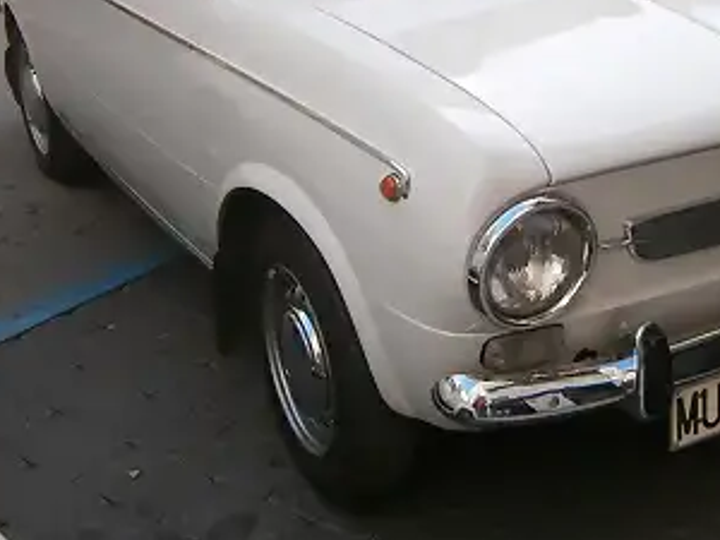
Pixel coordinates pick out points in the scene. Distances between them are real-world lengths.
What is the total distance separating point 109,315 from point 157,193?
2.12 feet

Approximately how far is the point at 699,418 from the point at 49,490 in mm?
1688

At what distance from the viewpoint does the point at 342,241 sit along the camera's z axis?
2843 millimetres

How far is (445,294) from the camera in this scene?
260 cm

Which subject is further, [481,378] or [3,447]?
[3,447]

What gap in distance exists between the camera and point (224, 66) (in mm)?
3299

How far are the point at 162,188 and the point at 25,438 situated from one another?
787mm

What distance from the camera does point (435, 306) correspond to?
2631mm

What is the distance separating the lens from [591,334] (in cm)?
275

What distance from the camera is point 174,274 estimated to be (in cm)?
469

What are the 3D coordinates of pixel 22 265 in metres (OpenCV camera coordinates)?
(-1.21, -0.02, 4.87)

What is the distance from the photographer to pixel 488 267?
256 centimetres

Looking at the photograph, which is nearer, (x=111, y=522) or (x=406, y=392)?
(x=406, y=392)

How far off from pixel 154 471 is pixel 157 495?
4.5 inches

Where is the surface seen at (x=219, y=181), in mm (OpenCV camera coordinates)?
(-354, -227, 3364)

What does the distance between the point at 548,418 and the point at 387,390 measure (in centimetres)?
37

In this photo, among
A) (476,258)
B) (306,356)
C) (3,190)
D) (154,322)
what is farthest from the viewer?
(3,190)

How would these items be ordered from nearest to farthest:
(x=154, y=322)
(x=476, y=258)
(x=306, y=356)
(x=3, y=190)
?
(x=476, y=258)
(x=306, y=356)
(x=154, y=322)
(x=3, y=190)

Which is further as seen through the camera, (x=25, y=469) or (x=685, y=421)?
(x=25, y=469)

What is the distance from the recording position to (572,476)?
3.43m

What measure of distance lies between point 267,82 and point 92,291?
1.74 metres

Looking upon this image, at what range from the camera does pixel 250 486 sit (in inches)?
138

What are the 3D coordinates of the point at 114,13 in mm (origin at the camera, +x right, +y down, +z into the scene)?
(-747, -782, 4015)
